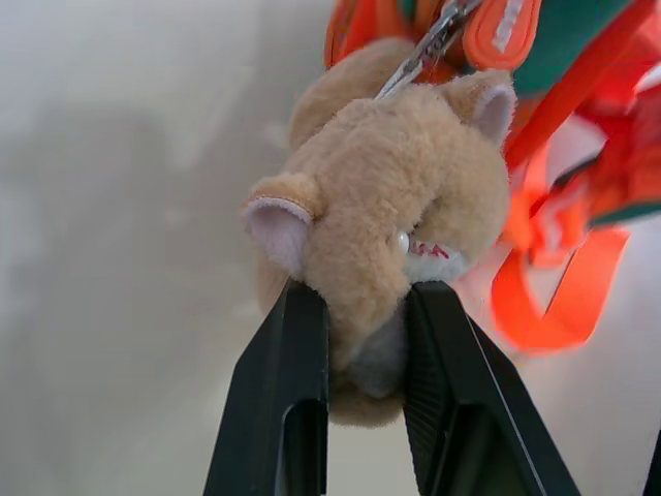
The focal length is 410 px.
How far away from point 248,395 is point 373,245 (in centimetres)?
3.2

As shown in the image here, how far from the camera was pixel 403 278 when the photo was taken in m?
0.077

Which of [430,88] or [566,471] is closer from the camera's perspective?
[566,471]

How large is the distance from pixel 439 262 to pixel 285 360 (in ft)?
0.123

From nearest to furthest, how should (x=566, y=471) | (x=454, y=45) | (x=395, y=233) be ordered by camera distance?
1. (x=566, y=471)
2. (x=395, y=233)
3. (x=454, y=45)

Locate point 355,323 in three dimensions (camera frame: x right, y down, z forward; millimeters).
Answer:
(5, 14, 74)

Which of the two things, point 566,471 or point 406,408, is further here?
point 406,408

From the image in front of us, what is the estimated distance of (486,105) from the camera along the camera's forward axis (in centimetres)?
8.6

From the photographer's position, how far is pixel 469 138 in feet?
0.271

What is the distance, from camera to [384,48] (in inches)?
4.44

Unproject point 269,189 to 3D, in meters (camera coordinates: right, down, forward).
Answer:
(-0.012, -0.011, 0.078)

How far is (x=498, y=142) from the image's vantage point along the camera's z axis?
9.1 centimetres

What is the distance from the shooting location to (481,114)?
3.43 inches

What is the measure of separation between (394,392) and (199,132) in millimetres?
159

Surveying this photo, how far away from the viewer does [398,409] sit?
8.0 cm

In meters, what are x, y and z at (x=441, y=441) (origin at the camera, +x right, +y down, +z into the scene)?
(0.017, 0.030, 0.063)

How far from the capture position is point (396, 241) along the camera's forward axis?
2.96 inches

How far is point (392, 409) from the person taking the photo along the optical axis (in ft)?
0.263

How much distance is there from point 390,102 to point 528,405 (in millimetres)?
59

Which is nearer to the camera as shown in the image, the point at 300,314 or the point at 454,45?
the point at 300,314

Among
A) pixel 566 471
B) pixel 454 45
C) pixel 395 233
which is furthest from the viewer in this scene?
pixel 454 45

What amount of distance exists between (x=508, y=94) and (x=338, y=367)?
0.067 meters

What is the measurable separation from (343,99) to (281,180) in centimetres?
4.7
